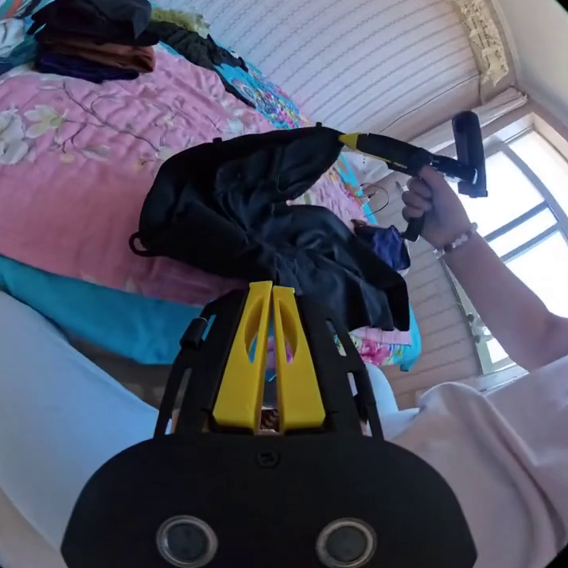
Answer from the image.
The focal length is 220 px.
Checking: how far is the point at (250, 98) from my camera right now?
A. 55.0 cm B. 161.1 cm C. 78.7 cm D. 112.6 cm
C

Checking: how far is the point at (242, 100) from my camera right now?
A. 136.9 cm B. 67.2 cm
B

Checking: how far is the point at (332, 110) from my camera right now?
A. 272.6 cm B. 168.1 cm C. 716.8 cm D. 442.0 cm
B

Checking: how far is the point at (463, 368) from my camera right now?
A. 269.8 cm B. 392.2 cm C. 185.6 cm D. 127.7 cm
D

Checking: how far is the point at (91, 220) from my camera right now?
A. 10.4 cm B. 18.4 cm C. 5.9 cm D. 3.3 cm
B

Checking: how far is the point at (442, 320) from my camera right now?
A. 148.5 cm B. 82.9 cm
A

